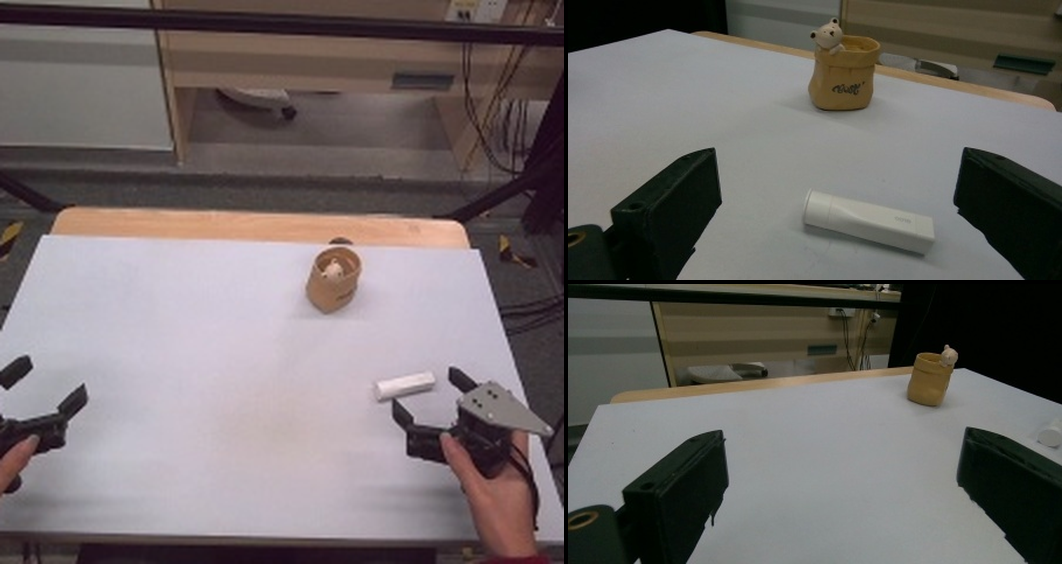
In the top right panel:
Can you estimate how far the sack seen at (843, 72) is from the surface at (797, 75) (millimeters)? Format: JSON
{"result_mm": 140}
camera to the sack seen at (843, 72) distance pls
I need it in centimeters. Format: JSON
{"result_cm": 28.9}
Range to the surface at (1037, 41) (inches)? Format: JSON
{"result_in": 42.5}
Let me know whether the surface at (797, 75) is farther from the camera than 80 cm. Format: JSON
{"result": false}
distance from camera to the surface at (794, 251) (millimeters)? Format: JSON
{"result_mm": 172}
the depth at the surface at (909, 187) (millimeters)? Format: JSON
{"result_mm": 220}
